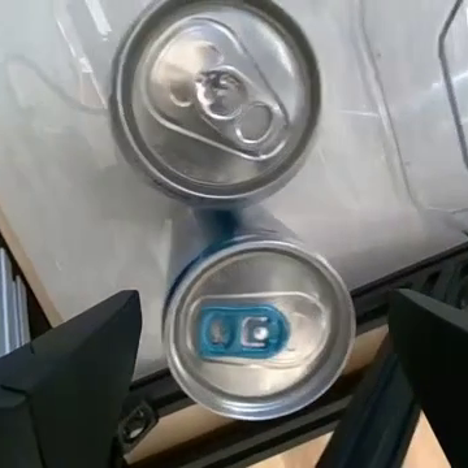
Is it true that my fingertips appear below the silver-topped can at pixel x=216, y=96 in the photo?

Yes.

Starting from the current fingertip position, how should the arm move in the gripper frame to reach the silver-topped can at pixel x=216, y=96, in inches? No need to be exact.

Left: 1 inch / up: 2 inches / forward: 1 inch.

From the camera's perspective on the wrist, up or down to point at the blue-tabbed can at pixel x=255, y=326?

Down.

